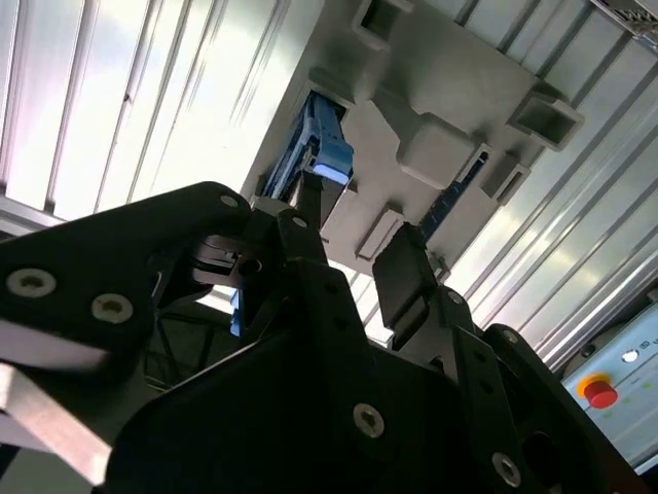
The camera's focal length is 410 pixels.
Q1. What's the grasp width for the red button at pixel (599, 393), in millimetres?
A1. 28 mm

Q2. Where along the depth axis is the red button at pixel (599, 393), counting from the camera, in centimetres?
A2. 42.2 cm

